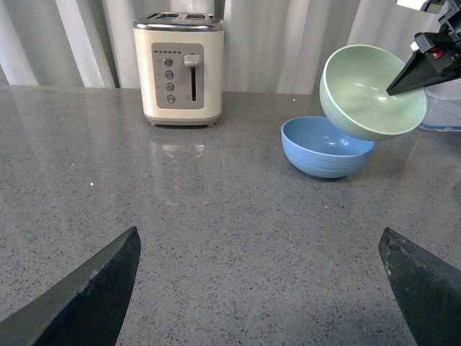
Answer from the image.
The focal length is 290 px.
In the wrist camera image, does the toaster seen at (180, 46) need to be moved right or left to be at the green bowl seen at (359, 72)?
Right
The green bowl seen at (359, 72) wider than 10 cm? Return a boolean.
True
